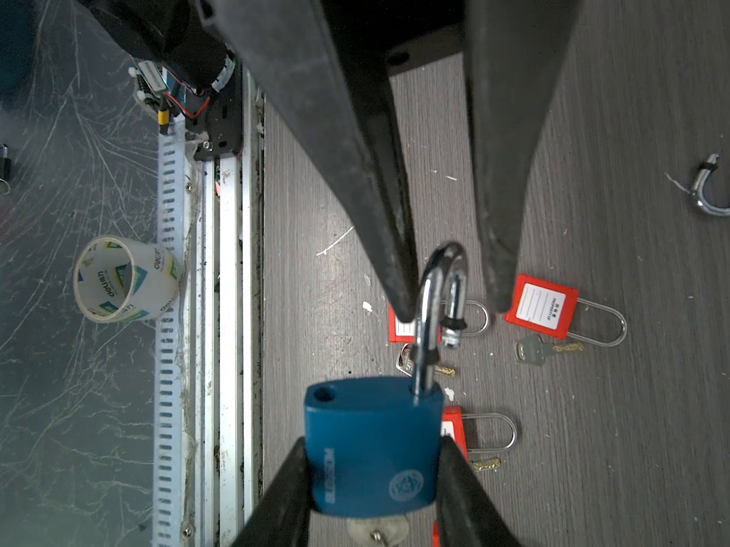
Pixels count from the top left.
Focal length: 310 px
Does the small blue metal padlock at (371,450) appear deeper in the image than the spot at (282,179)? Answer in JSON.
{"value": false}
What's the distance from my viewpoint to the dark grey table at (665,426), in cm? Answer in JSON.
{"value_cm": 22.5}
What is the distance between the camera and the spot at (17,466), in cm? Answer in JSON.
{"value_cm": 41.2}
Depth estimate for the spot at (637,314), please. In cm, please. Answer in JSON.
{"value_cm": 23.5}
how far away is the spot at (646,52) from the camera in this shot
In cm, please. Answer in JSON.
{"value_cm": 24.6}
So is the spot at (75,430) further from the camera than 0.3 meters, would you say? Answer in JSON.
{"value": true}
